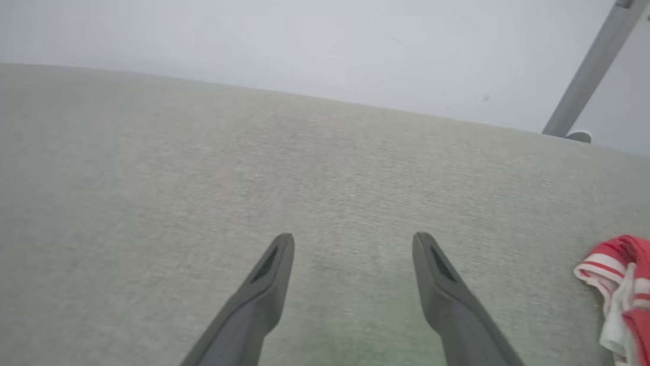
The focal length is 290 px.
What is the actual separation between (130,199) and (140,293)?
91mm

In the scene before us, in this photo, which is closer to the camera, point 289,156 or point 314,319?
point 314,319

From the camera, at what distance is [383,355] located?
0.529 feet

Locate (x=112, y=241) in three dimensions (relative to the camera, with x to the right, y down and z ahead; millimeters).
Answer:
(-154, 43, 217)

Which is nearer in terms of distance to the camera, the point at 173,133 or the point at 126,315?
the point at 126,315

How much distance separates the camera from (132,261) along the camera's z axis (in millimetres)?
205

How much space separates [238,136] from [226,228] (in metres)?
0.12

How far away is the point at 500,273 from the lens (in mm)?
196

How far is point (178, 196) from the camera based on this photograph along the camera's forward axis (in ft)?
0.81

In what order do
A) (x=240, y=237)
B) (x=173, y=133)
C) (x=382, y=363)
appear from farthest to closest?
1. (x=173, y=133)
2. (x=240, y=237)
3. (x=382, y=363)

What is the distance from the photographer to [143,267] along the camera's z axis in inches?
7.95

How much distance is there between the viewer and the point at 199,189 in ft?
0.83

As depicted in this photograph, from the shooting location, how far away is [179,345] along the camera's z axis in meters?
0.17

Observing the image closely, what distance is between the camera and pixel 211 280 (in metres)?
0.19

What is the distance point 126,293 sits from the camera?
18.9 cm

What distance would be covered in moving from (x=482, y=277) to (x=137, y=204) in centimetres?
26.9

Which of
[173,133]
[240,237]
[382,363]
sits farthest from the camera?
[173,133]

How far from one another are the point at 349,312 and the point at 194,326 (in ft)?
0.30

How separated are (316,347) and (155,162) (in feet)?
0.73

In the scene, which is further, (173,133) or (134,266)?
(173,133)

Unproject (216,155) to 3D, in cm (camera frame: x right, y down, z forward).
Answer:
(-10.4, -2.7, 28.9)

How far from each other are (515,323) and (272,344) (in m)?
0.15

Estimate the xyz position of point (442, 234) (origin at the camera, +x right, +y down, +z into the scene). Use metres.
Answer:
(0.091, 0.040, 0.220)
